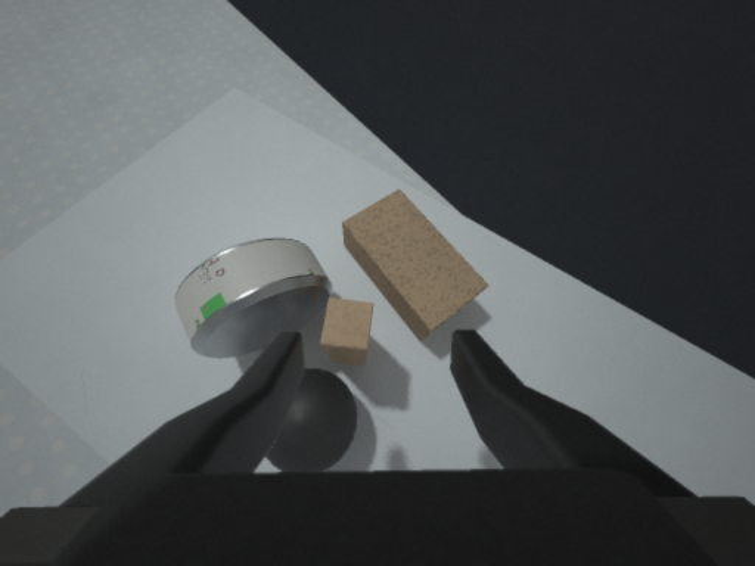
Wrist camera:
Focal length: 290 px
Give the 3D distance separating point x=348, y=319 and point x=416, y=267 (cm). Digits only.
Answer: 7.6
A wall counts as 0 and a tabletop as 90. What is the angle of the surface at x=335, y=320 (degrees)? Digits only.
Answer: 90
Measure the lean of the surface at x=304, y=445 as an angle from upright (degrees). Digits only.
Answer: 67
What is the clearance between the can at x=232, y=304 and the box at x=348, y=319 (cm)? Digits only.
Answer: 1.4
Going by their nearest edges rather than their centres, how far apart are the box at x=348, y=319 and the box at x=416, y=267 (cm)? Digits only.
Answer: 2.7
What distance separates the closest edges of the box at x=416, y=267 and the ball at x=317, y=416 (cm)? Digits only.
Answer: 6.2
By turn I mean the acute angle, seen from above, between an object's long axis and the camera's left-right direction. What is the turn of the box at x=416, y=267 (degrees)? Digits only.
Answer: 53
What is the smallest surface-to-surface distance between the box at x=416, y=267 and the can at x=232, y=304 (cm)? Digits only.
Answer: 3.2
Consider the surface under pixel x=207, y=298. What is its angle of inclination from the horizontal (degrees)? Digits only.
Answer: 23
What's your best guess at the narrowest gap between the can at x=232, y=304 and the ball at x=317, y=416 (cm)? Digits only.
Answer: 2.9
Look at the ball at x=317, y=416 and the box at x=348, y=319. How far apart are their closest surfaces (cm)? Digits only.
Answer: 0.8
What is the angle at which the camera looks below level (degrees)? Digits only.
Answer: 68
